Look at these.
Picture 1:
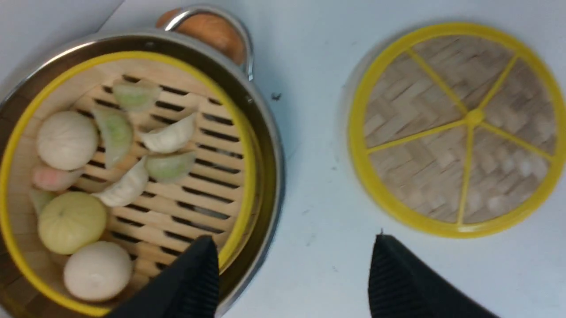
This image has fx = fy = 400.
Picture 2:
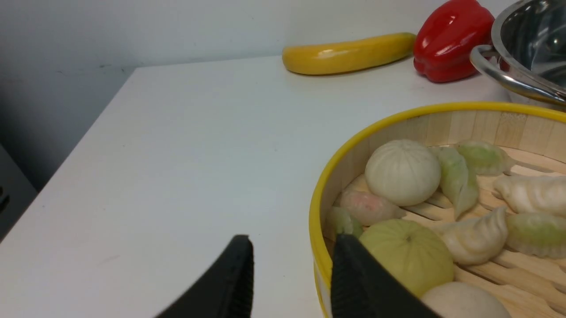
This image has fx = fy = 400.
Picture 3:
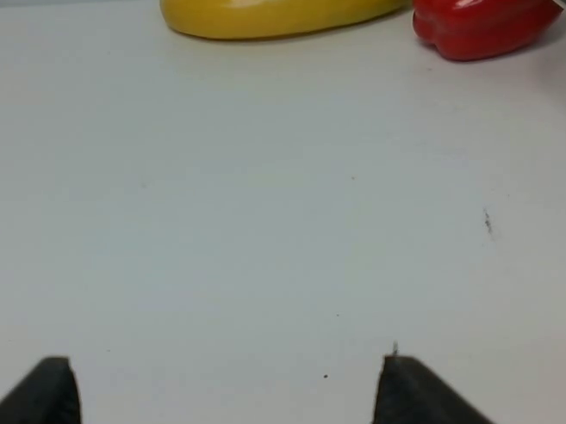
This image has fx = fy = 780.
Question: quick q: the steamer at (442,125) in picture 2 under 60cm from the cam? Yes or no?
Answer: Yes.

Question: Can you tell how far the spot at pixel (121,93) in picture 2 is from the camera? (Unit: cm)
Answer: 50.7

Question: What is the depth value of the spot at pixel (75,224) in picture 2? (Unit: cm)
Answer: 33.4

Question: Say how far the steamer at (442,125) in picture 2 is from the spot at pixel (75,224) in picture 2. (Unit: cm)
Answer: 31.4

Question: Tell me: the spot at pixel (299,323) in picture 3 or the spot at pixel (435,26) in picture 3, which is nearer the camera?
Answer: spot at pixel (299,323) in picture 3

